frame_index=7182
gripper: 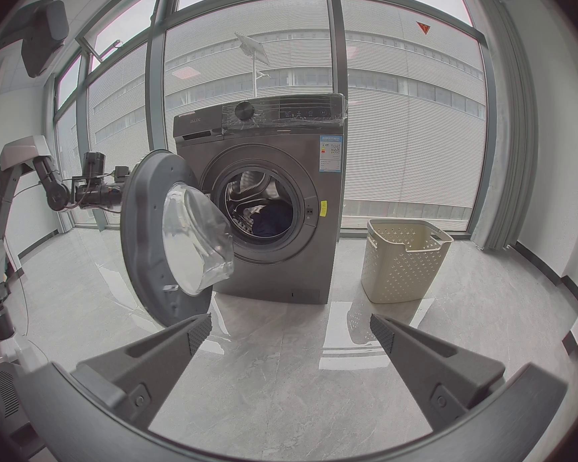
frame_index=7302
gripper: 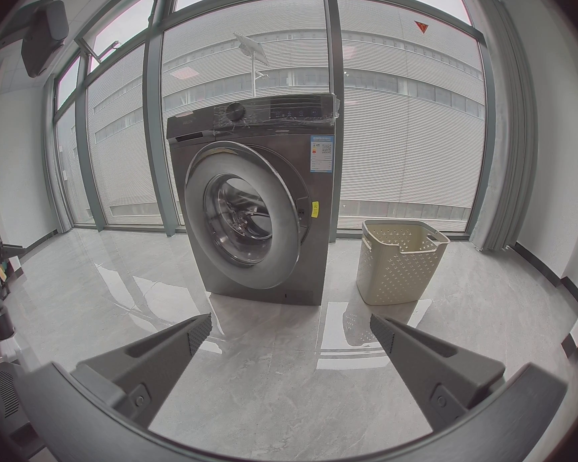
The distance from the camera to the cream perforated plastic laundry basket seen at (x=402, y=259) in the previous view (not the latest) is 63 centimeters.
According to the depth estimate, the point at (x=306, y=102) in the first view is 43 centimeters from the camera.
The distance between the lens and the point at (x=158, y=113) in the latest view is 108 centimeters.
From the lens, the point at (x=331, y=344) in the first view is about 60 centimeters away.
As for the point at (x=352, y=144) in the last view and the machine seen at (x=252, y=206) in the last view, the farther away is the point at (x=352, y=144) in the last view.
